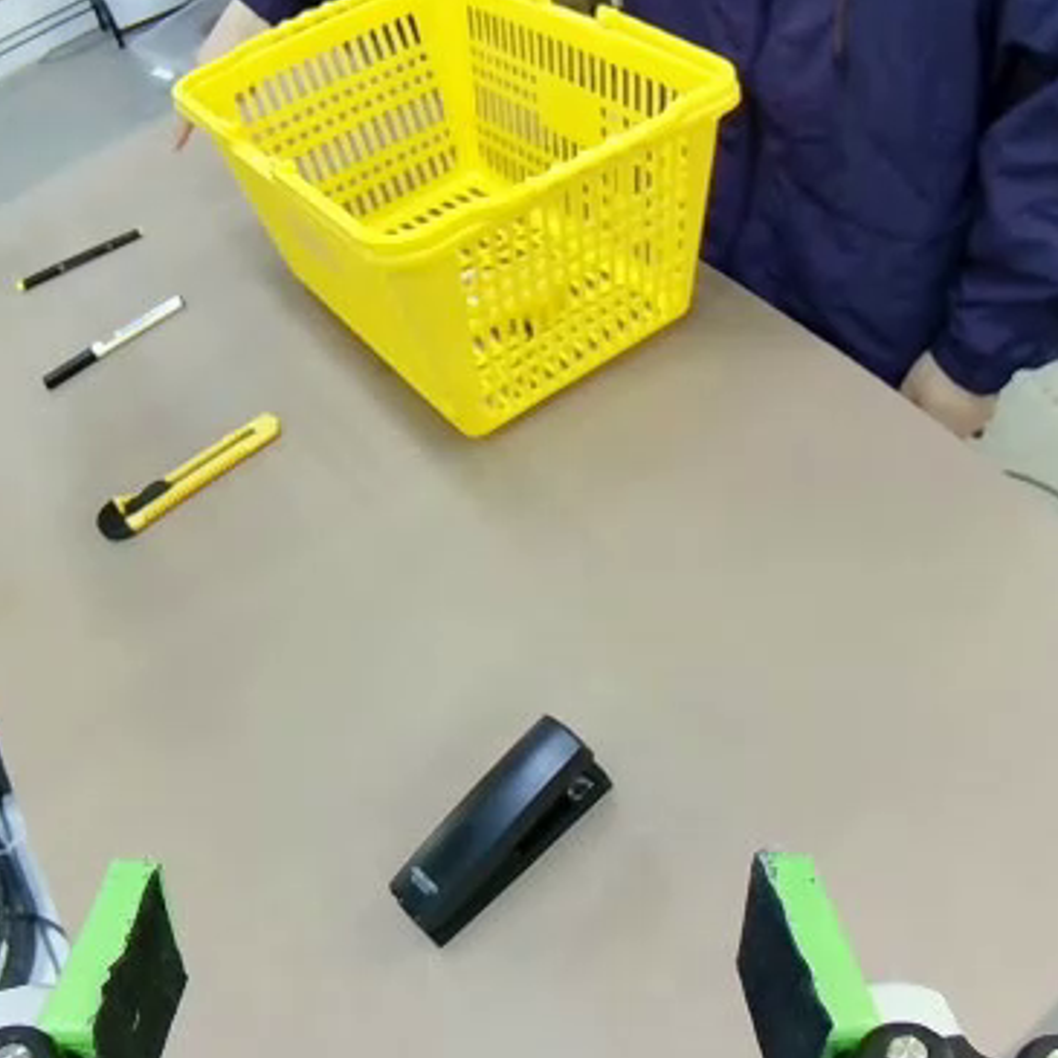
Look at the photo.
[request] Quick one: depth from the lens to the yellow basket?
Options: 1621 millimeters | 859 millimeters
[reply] 859 millimeters
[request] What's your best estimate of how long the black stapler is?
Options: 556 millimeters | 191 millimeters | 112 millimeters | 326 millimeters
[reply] 112 millimeters
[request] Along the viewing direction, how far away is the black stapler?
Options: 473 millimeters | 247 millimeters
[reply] 473 millimeters
